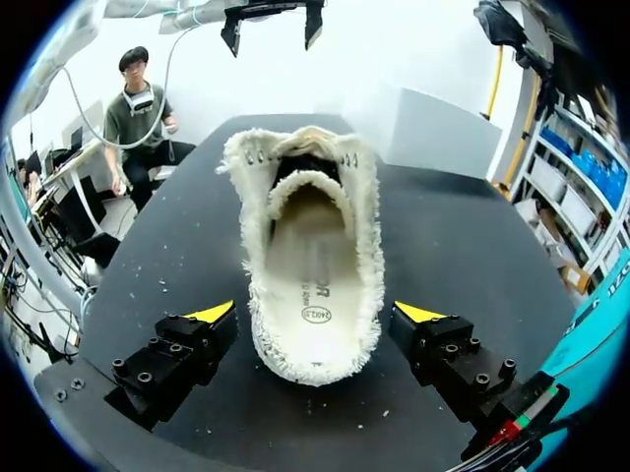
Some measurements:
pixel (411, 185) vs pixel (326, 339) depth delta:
8 in.
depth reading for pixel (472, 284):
6 in.
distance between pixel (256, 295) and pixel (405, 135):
13 in.
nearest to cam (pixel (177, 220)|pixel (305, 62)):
Pixel (177, 220).
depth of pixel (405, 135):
12 in.
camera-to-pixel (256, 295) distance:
4 in.
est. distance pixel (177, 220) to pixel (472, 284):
13 in.
